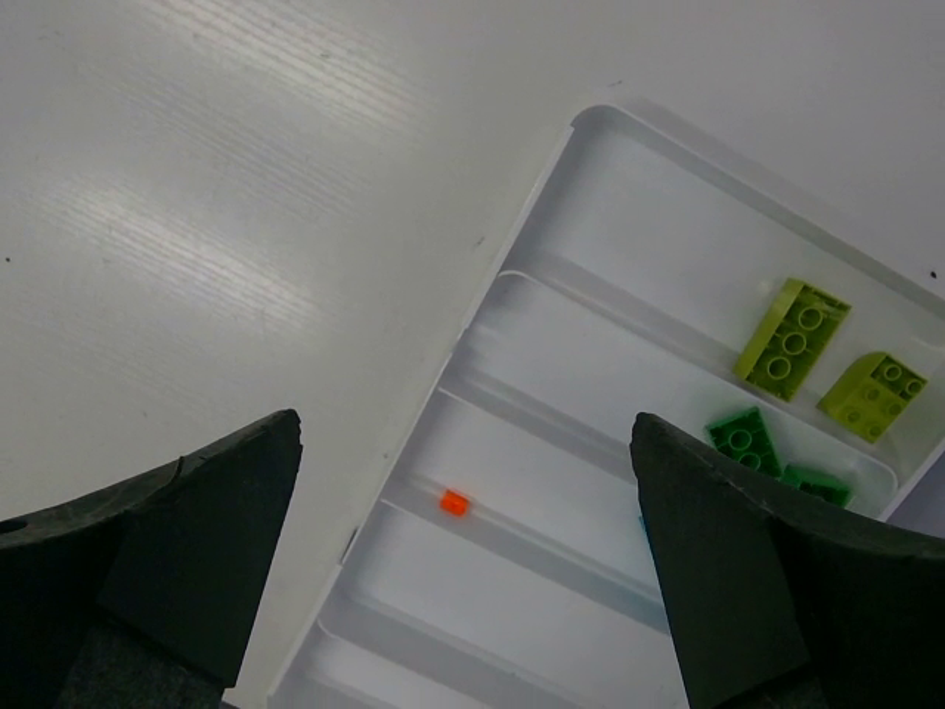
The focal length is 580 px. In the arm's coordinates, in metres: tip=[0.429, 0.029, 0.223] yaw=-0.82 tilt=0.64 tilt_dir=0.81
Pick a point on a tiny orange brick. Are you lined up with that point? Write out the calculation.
Tiny orange brick: at (452, 502)
Going straight down, the gripper lands at: (493, 301)
Offset right in the picture: about -0.025 m
Offset up in the picture: about -0.130 m
Picture right, in the arm's axes = (cos(yaw), sin(yaw)) = (cos(-0.82), sin(-0.82)) = (0.682, -0.731)
Picture up, in the arm's axes = (-sin(yaw), cos(yaw)) = (0.731, 0.682)
Move = offset right * picture right + offset up * picture up = -0.025 * (0.682, -0.731) + (-0.130) * (0.731, 0.682) = (-0.112, -0.070) m
Goal = tip + move = (0.429, 0.029) + (-0.112, -0.070) = (0.317, -0.041) m
Distance to move = sqrt((-0.112)^2 + (-0.070)^2) = 0.132 m
Lined up (within 0.02 m)? 0.132 >= 0.02, so no
